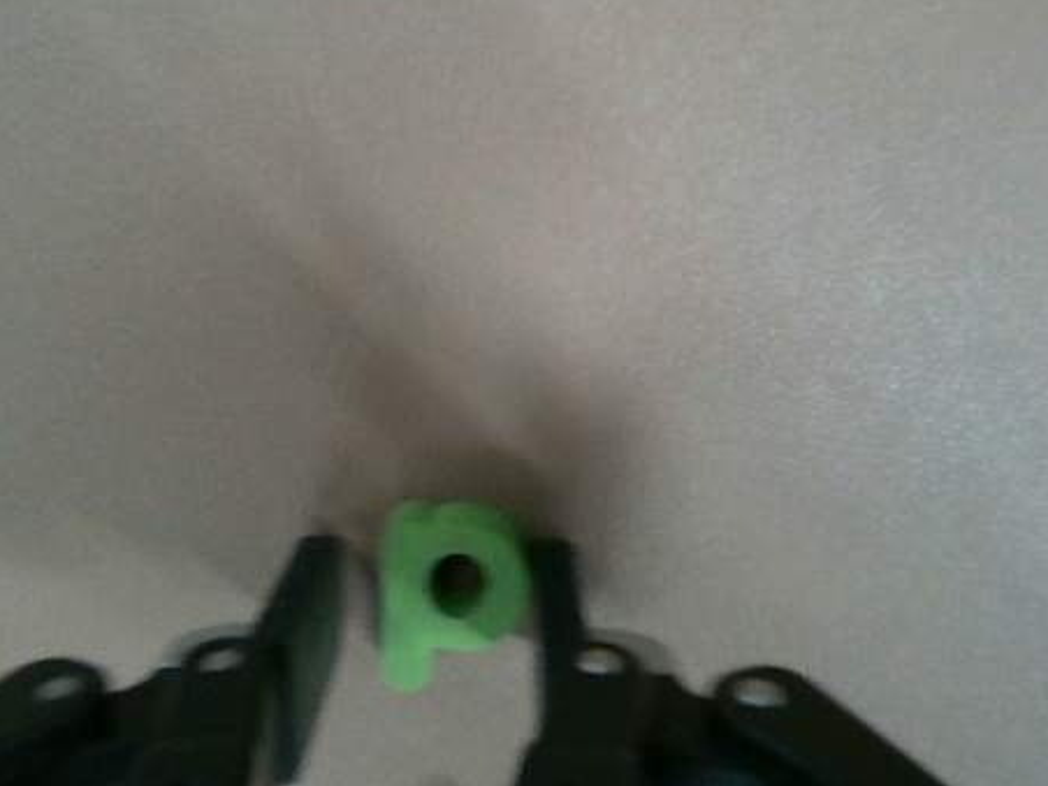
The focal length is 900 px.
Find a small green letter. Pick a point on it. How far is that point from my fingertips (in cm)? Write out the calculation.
Where the fingertips would meet: at (428, 623), depth ≈ 16.4 cm
Small green letter: at (455, 580), depth ≈ 15.0 cm
Forward = object depth - fingertip depth = 15.0 - 16.4 = -1.4 cm
Right of the fingertips ≈ 0.5 cm
Down from the fingertips ≈ -1.3 cm
Distance = √(forward² + right² + down²) = √((-1.4)² + 0.5² + (-1.3)²) = 2.0 cm
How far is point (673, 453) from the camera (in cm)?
14.8
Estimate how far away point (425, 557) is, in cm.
14.0
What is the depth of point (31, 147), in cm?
14.1
